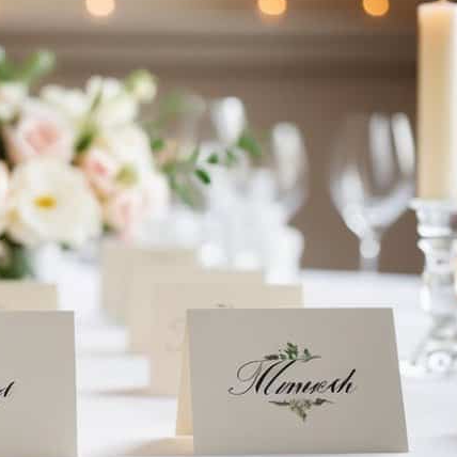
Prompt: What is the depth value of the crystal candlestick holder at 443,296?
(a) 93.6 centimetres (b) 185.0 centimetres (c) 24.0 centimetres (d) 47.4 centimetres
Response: (a) 93.6 centimetres

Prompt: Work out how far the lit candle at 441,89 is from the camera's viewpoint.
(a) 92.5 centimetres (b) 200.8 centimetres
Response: (a) 92.5 centimetres

